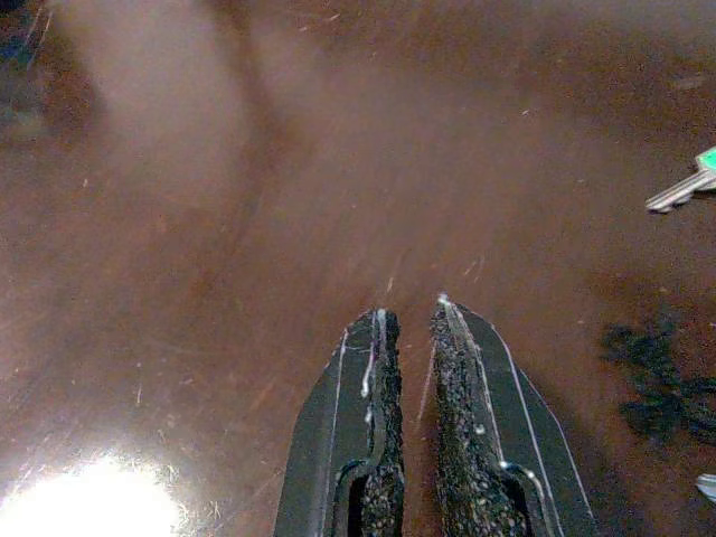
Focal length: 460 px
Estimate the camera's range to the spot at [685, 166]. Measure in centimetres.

16.9 centimetres

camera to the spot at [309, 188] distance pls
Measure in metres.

0.175 metres

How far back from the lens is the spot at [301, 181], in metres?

0.177 metres

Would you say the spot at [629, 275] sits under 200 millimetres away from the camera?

yes

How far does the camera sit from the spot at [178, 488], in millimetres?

124 millimetres

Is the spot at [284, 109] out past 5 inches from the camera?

yes

